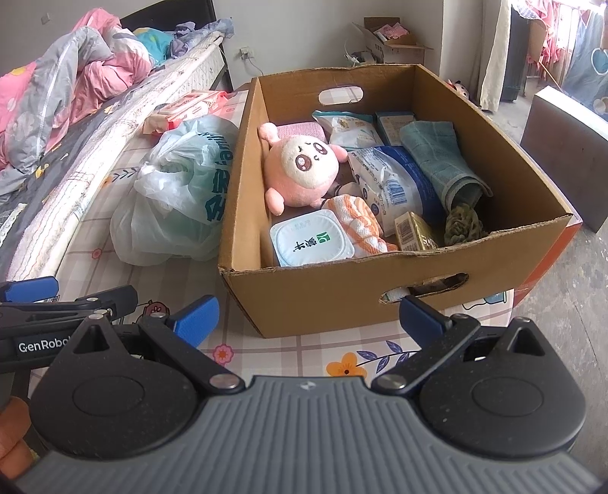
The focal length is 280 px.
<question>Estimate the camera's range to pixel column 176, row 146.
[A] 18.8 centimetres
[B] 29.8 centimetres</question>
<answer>[B] 29.8 centimetres</answer>
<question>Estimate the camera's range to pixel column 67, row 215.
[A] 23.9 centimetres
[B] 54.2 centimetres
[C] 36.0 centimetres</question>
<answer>[C] 36.0 centimetres</answer>
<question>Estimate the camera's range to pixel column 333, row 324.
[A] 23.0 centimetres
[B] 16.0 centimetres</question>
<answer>[A] 23.0 centimetres</answer>
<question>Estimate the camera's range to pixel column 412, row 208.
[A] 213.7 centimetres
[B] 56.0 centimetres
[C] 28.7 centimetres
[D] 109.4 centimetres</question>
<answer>[C] 28.7 centimetres</answer>
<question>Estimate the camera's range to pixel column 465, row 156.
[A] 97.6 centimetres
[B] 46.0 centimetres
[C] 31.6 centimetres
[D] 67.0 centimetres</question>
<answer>[C] 31.6 centimetres</answer>
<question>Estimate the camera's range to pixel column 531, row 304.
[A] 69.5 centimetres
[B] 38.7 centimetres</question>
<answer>[A] 69.5 centimetres</answer>
